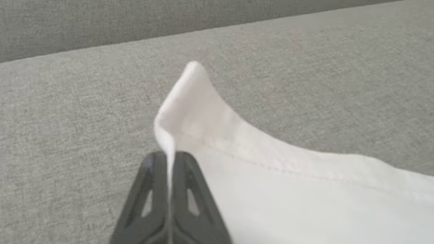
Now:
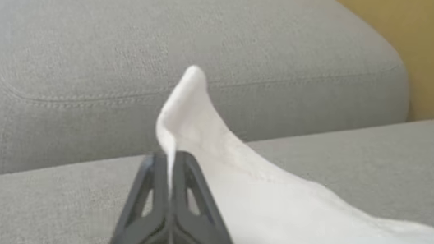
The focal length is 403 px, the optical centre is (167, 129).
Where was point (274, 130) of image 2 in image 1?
[286, 8]
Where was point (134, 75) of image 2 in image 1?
out of view
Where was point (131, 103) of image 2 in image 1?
out of view
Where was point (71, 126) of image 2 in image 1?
[36, 14]
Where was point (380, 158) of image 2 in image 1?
[429, 27]
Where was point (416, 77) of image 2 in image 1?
out of view
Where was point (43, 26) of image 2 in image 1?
out of view
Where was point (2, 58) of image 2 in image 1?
out of view
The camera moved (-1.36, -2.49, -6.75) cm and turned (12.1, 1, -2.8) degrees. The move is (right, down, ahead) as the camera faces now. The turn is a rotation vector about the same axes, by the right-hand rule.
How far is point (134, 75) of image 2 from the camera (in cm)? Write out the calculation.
Same point in image 1: out of view, so can't triangulate
Estimated depth ≈ 42.5 cm
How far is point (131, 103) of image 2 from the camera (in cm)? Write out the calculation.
Same point in image 1: out of view, so can't triangulate
Estimated depth ≈ 41.7 cm
